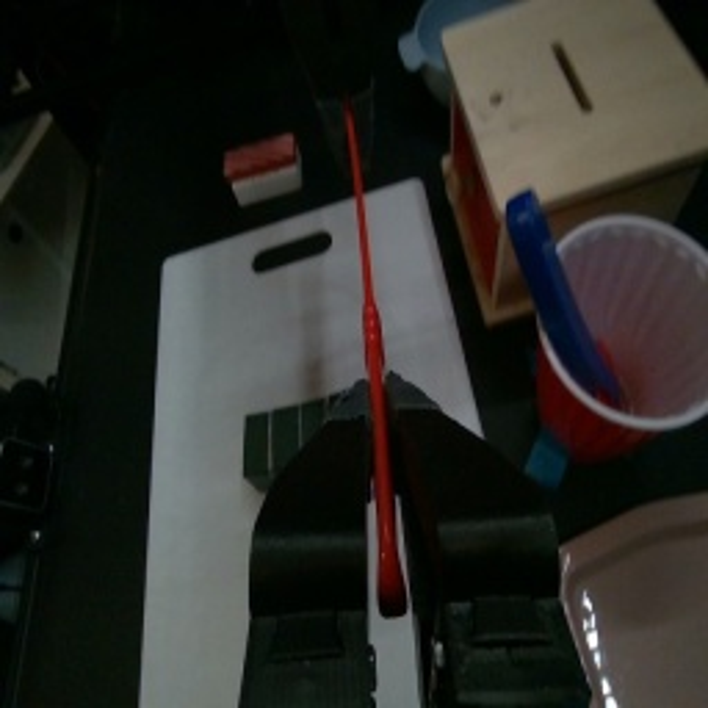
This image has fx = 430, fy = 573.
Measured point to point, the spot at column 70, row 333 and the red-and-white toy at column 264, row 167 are 24 cm apart.
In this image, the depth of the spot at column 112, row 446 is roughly 38 cm.
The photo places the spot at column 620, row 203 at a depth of 28 cm.
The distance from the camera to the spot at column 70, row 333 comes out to 44 cm.
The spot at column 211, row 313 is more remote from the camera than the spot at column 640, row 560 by 14 cm.
